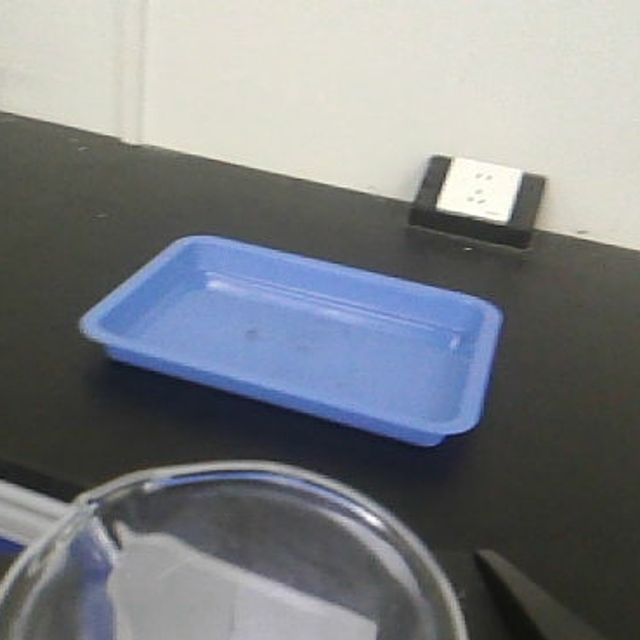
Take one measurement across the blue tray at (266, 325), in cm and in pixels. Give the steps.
Actual size: about 32.8 cm
Edges: (117, 288), (486, 380)
Size in the image = sqrt((486 - 117)^2 + (380 - 288)^2) = 380 px
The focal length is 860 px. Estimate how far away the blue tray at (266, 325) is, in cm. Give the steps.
Depth = focal length * actual size / size in the image = 860 * 32.8 / 380 = 74.2 cm
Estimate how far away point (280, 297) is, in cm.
85.5
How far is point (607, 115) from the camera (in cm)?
102.1
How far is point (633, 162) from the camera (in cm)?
103.4
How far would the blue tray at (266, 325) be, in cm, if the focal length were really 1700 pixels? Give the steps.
Depth = focal length * actual size / size in the image = 1700 * 32.8 / 380 = 146.7 cm
